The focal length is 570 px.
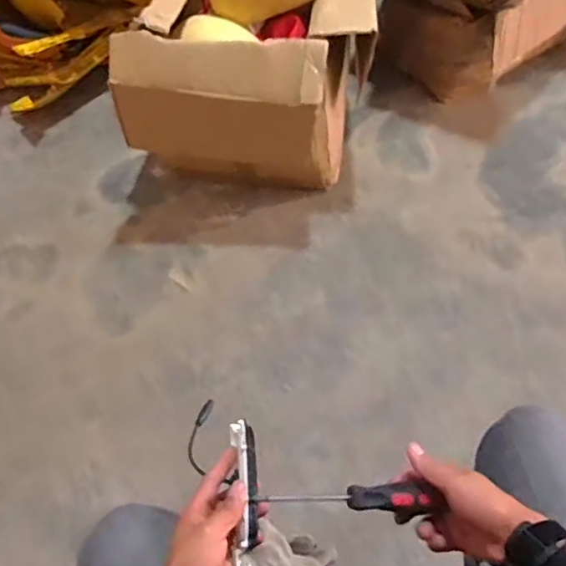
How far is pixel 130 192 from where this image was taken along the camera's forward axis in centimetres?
135.8

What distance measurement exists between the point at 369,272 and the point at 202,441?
0.478 metres

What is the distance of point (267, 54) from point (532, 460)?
74.6cm

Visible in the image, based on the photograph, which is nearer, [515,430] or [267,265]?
[515,430]

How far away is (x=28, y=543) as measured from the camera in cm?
98.8

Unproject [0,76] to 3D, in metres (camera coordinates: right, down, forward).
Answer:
(-0.782, -0.573, 1.523)

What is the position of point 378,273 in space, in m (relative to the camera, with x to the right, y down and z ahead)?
(0.198, -0.022, 1.201)

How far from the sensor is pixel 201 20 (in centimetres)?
109.7

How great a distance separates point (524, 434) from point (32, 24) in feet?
4.781

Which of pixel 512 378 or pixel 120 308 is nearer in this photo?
pixel 512 378

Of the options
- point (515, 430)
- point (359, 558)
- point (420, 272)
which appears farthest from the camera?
point (420, 272)

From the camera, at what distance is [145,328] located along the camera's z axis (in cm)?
116.4

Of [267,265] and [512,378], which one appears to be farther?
[267,265]

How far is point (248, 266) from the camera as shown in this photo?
1241 mm

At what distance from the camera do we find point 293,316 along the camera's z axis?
3.877 feet

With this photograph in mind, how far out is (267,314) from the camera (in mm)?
1186

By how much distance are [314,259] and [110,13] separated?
3.000 ft

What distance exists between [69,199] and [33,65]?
1.414ft

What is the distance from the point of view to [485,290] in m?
1.164

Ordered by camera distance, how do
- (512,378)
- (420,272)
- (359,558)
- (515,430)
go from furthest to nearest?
(420,272) → (512,378) → (359,558) → (515,430)

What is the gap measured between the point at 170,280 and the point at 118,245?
0.165 meters

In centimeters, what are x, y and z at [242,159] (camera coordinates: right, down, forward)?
(-8.7, -26.7, 120.4)

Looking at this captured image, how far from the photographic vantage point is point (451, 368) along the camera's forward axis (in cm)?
109.3
